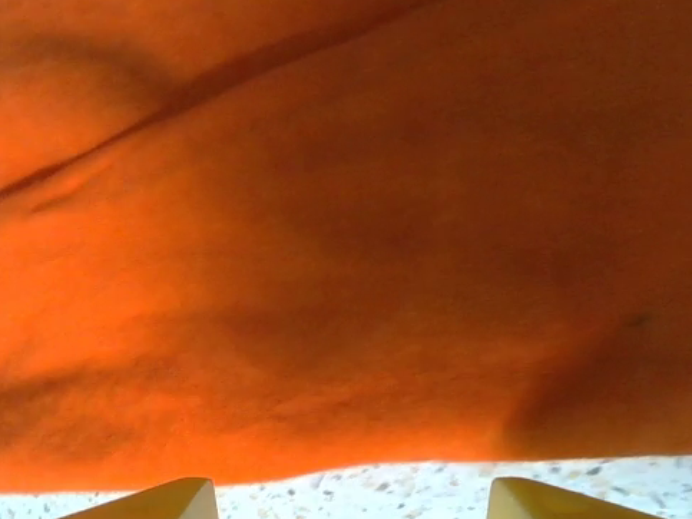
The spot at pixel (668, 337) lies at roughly 3.6 in from the camera.
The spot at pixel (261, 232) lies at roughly 4.2 in from the camera.
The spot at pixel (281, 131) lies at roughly 3.8 in from the camera.
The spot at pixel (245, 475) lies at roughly 5.1 in from the camera.
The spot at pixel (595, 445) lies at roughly 4.0 in from the camera.
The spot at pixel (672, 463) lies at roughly 3.9 in from the camera.
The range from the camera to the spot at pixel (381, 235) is 3.9 in.
